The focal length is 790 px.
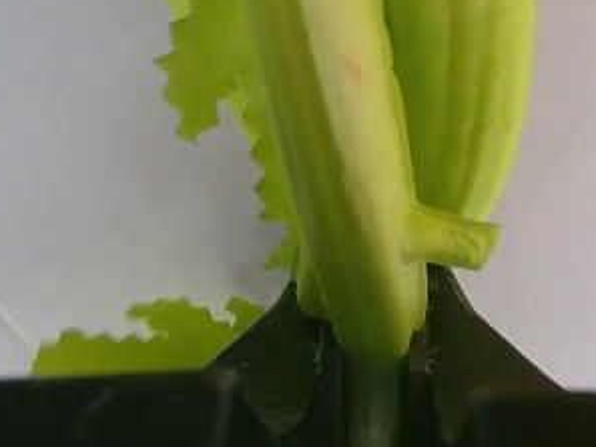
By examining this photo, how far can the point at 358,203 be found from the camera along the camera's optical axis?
90 mm

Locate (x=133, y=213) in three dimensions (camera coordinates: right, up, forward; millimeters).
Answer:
(-32, 2, 163)

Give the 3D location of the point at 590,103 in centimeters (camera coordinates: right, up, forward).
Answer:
(5.7, 2.3, 14.6)

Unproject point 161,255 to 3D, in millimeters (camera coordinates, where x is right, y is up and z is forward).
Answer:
(-27, -6, 163)

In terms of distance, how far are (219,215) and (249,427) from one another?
0.383ft

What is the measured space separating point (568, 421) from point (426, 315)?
0.214 feet

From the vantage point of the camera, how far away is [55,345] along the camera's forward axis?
0.552 ft

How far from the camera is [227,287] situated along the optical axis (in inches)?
6.36

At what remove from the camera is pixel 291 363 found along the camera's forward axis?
0.084 meters

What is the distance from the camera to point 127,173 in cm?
16.2

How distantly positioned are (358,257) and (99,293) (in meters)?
0.087

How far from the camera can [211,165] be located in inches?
6.27

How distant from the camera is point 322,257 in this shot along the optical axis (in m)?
0.095

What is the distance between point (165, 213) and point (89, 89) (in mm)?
29

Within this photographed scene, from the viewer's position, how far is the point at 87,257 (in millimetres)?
166

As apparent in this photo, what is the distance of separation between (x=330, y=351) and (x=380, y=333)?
0.010 meters

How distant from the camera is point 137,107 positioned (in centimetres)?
16.0
